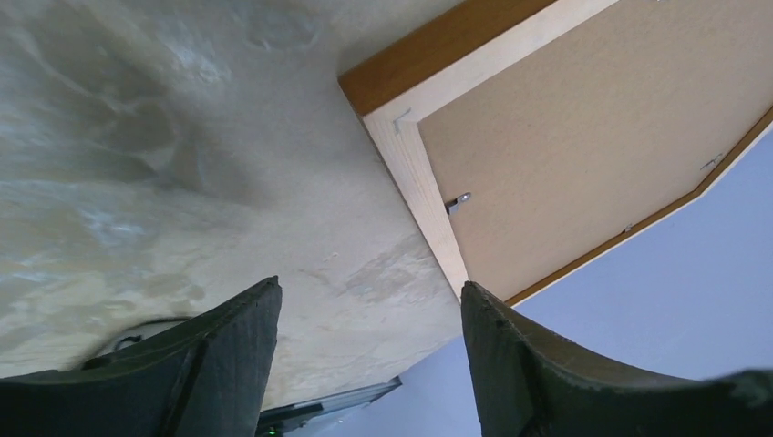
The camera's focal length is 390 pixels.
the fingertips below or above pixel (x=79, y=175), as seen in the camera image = Below
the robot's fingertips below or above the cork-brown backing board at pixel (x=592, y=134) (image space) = Below
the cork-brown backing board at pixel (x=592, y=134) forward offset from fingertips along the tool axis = 10.1 cm
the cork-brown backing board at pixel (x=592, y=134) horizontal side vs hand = Right
